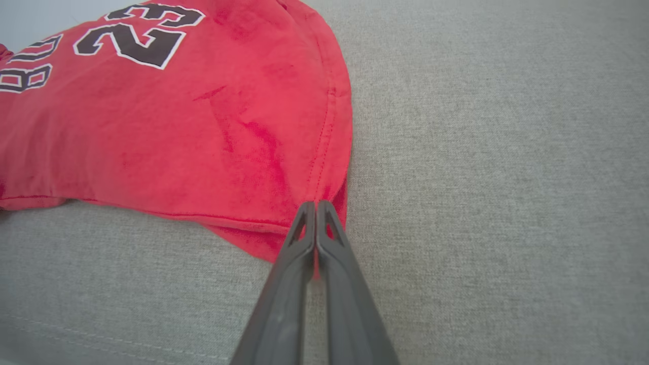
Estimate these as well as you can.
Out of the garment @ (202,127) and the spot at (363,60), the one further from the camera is the spot at (363,60).
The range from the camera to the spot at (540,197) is 4.6 inches.
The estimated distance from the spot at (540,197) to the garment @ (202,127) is 7.6 inches.
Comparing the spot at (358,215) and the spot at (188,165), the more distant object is the spot at (188,165).
